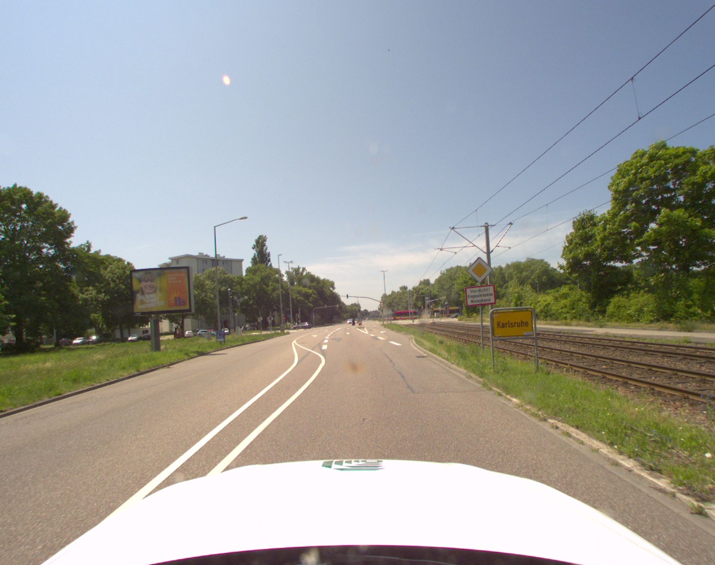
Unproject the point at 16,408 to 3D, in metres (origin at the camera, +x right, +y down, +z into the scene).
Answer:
(-7.18, 2.62, 7.45)

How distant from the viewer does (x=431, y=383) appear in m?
8.46

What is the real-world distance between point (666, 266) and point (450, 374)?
22969mm

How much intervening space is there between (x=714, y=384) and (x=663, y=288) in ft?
67.9

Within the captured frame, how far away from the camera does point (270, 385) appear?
8.72 m

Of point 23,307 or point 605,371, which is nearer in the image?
point 605,371

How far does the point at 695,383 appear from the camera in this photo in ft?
24.0

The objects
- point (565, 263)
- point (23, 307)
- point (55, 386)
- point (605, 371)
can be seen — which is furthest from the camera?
point (23, 307)

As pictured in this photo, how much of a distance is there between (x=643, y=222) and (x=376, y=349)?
1903 cm

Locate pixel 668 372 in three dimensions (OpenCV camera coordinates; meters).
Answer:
(7.03, 2.04, 8.54)

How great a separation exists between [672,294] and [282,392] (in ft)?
83.1

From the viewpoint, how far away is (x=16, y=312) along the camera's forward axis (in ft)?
150

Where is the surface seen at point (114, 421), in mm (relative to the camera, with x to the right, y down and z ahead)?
(-4032, 2267, 5879)

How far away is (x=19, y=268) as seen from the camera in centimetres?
4154

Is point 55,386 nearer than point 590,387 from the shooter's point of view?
No

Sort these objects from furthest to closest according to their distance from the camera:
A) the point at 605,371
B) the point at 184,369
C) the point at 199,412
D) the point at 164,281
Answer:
the point at 164,281
the point at 184,369
the point at 605,371
the point at 199,412

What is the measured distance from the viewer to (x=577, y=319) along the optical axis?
3169 cm

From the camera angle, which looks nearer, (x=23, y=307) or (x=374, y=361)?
(x=374, y=361)

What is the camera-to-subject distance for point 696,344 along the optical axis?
44.0 ft

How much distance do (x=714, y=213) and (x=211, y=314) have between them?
2452 inches

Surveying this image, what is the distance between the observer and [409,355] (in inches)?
588

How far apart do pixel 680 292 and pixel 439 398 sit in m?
23.4

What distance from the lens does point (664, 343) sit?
13.4 metres
